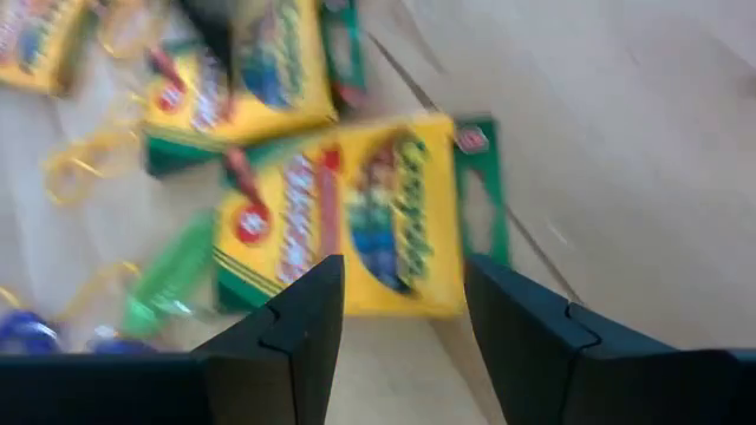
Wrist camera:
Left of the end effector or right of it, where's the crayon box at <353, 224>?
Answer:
left
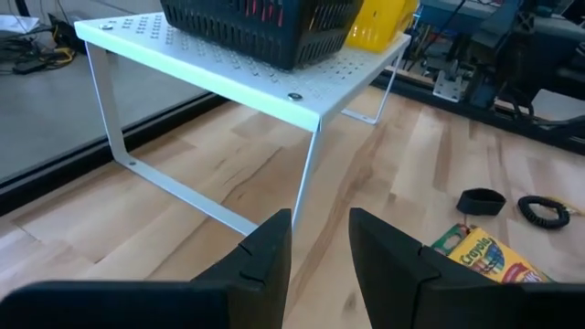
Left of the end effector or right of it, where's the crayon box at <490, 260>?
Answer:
right
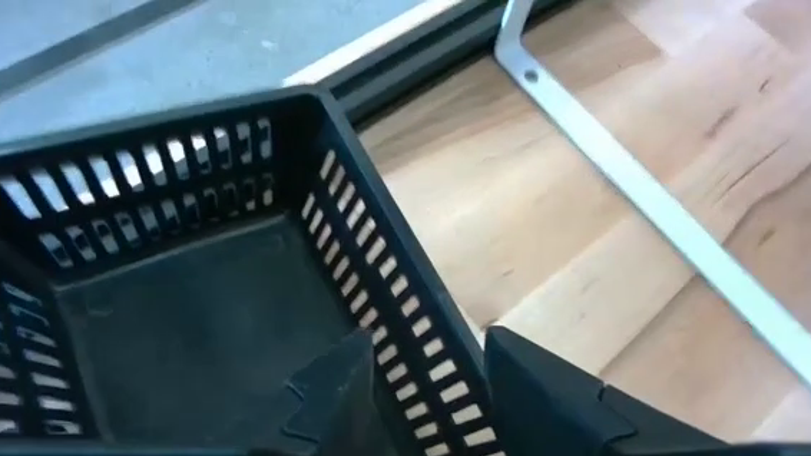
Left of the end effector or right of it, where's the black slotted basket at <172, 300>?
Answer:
left
